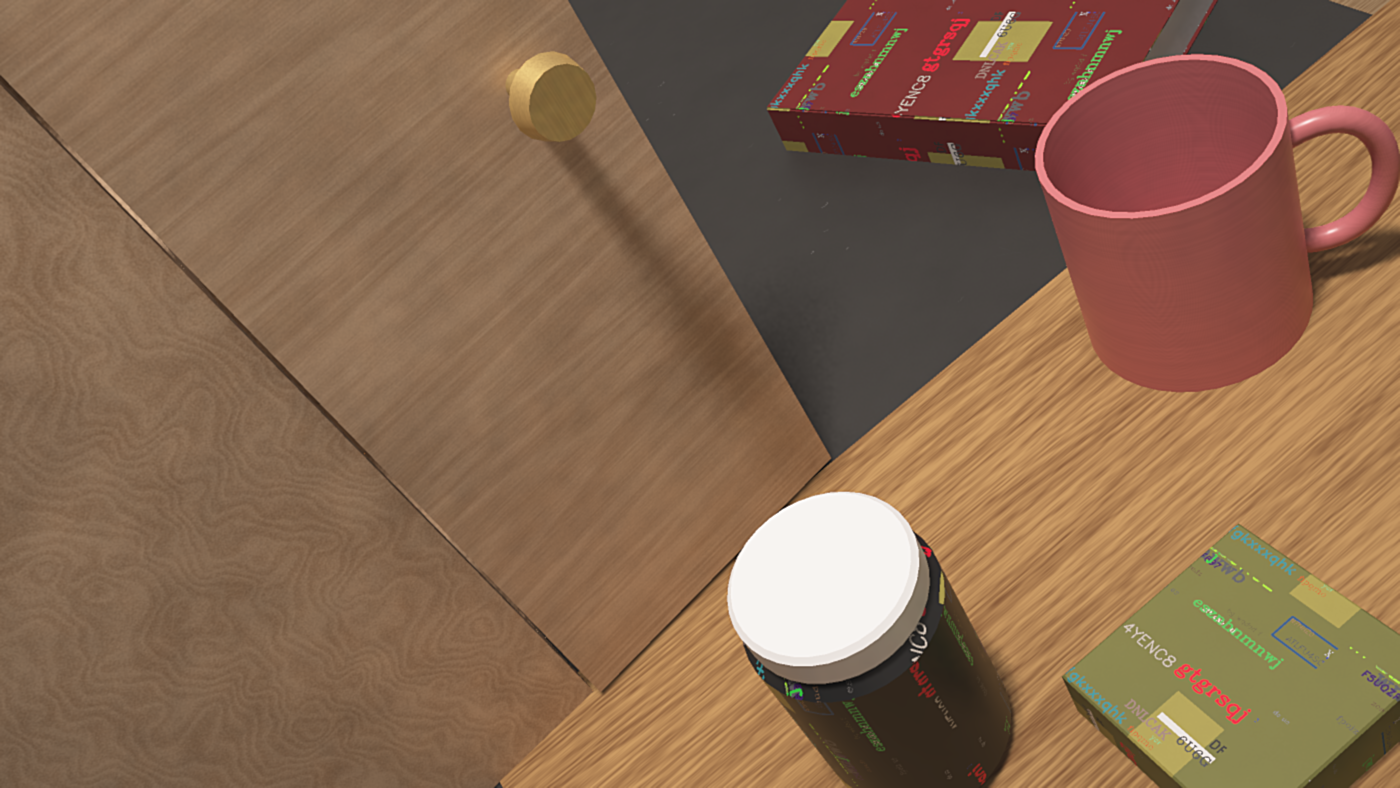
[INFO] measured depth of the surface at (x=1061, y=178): 52.5cm
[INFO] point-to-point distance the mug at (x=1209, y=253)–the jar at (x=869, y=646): 20.3cm
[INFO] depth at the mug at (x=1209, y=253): 46.9cm
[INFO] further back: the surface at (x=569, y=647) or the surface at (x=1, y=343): the surface at (x=569, y=647)
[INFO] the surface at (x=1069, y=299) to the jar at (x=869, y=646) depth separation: 20.1cm
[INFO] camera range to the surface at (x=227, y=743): 45.9cm
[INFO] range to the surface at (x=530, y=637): 52.1cm
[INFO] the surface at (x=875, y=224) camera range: 67.6cm
